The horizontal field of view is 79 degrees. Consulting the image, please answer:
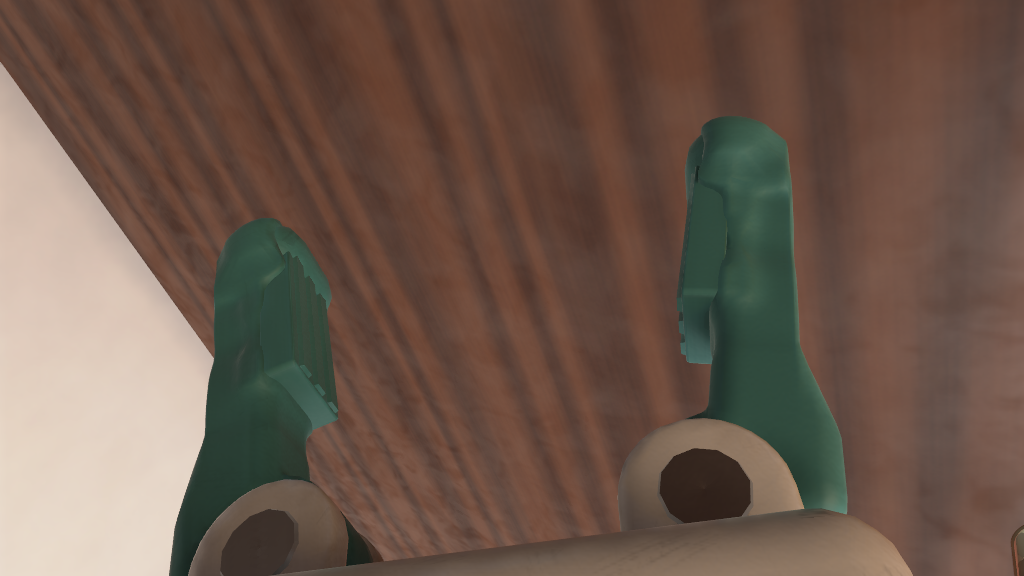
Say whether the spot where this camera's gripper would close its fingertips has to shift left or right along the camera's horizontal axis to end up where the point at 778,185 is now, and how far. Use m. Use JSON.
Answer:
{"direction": "right", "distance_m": 0.045}

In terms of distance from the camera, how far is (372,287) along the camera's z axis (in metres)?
0.528

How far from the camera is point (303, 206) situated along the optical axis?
50.7 centimetres

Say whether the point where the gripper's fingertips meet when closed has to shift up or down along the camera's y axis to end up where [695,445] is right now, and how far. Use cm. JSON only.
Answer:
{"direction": "down", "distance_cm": 3.2}

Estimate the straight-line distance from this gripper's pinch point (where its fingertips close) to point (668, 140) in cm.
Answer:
23.3

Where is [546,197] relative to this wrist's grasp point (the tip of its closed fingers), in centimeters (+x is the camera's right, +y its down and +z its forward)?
(2.5, -4.2, 26.6)

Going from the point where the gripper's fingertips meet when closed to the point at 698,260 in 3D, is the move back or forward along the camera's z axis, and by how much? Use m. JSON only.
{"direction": "back", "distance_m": 0.034}

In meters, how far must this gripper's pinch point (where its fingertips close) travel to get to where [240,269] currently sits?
0.048

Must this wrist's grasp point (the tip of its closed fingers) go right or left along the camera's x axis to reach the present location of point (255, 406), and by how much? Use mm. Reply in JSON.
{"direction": "left", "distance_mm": 34}

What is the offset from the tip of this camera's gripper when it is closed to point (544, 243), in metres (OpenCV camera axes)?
(0.025, -0.015, 0.289)

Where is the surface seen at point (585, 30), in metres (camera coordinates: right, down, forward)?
(0.037, -0.131, 0.316)

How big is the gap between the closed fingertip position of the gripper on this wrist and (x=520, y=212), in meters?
0.285

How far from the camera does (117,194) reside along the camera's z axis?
2.091ft

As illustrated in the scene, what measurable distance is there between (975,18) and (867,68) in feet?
0.128

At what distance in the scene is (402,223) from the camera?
18.25 inches

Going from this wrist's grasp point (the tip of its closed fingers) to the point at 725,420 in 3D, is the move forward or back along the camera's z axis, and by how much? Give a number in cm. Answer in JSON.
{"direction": "back", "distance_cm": 5.1}

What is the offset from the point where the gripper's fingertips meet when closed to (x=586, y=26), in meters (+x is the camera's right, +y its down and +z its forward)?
(0.041, -0.118, 0.192)

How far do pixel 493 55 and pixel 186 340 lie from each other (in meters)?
0.683

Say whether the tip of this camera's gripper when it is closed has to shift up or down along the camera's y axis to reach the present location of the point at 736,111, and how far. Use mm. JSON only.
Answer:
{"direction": "up", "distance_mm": 72}

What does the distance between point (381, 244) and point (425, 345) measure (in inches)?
4.05
